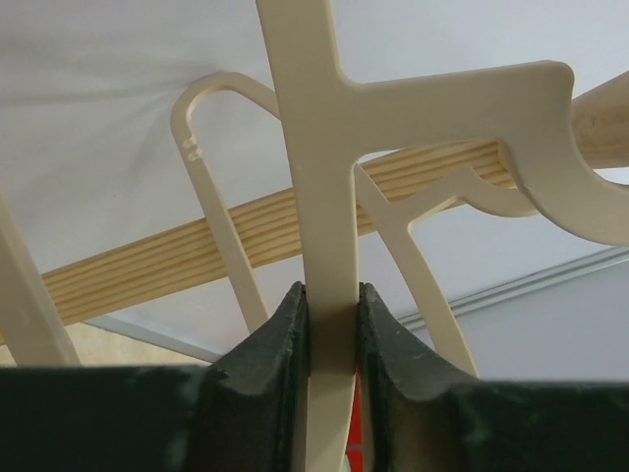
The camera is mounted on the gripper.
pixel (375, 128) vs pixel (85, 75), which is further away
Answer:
pixel (85, 75)
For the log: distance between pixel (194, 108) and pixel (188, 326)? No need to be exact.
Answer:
49 centimeters
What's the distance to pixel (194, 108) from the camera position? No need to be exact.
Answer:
39 centimeters
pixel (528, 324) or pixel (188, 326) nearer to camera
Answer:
pixel (188, 326)
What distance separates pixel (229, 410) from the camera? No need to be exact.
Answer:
5 centimeters
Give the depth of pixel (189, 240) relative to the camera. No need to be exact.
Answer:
32 centimeters
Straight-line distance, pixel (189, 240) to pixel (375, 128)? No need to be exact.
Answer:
25 centimeters
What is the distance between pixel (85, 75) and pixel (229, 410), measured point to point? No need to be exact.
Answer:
38 centimeters
